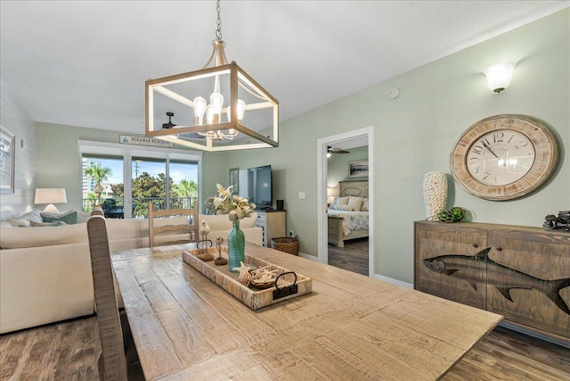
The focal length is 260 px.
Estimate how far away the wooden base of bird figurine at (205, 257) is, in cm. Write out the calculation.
Endpoints: (196, 257), (213, 256)
Physical size ≈ 11.3 cm
Size in pixels = √((213 − 196)² + (257 − 256)²) = 17 px
Distance from the camera = focal length × physical size ÷ size in pixels = 260 × 11.3 ÷ 17 = 172.8 cm
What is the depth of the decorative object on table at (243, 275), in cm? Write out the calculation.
Endpoints: (242, 261), (242, 284)
Physical size ≈ 10.4 cm
Size in pixels = 284 − 261 = 23 px
Distance from the camera = focal length × physical size ÷ size in pixels = 260 × 10.4 ÷ 23 = 117.6 cm
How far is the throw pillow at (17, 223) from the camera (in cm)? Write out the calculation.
Endpoints: (8, 222), (30, 223)
Physical size ≈ 23.4 cm
Size in pixels = √((30 − 8)² + (223 − 222)²) = 22 px
Distance from the camera = focal length × physical size ÷ size in pixels = 260 × 23.4 ÷ 22 = 276.5 cm
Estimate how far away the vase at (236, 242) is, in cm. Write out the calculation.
Endpoints: (236, 219), (236, 271)
Physical size ≈ 30.2 cm
Size in pixels = 271 − 219 = 52 px
Distance from the camera = focal length × physical size ÷ size in pixels = 260 × 30.2 ÷ 52 = 151.0 cm
